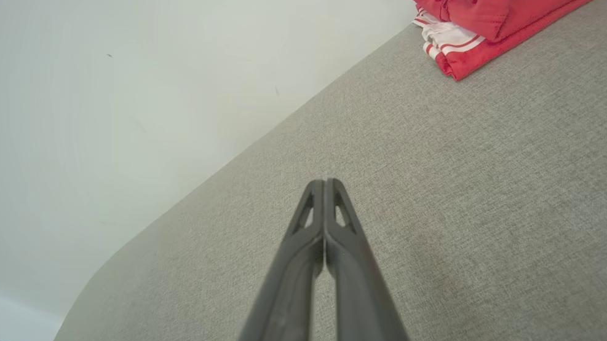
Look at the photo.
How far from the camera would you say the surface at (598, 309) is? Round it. 11 centimetres from the camera.
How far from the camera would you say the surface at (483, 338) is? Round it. 13 centimetres from the camera.
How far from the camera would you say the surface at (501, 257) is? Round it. 14 centimetres from the camera.
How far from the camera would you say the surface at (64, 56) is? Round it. 60 centimetres from the camera.
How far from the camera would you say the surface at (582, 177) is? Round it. 14 centimetres from the camera.
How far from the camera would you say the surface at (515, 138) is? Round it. 18 centimetres from the camera.
